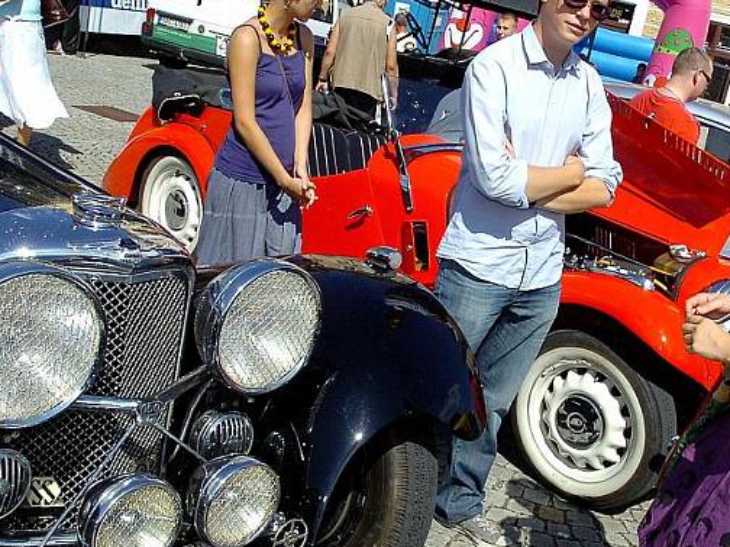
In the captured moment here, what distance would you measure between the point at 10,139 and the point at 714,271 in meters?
2.66

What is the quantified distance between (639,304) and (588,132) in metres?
0.82

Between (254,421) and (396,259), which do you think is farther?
(396,259)

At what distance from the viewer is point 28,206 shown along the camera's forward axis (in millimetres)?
2421

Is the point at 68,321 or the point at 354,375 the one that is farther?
the point at 354,375

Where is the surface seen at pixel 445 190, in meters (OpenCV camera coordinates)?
(0.34, -0.35, 4.27)

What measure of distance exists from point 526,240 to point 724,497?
1.00 metres

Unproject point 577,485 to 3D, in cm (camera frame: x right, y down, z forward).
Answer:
(82, 82, 380)

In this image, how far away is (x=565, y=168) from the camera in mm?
2861

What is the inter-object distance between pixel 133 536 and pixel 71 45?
12.7 meters

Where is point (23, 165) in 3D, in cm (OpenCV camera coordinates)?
(-90, -28, 271)

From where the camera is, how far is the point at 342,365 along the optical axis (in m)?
2.48

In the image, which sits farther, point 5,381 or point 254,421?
point 254,421

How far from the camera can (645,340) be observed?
11.6 ft

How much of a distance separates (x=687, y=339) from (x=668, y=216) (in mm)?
2117

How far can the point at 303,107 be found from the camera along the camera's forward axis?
12.4 feet

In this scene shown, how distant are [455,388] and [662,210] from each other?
1.93 meters

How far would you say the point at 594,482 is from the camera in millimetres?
3766

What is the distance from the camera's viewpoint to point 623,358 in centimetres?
365

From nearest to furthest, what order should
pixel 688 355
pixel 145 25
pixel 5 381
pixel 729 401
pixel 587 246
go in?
pixel 5 381, pixel 729 401, pixel 688 355, pixel 587 246, pixel 145 25

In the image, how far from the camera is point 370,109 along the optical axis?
491 centimetres

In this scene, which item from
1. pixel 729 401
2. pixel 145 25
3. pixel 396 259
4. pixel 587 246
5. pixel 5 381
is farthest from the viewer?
pixel 145 25

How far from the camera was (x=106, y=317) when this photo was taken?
2109mm
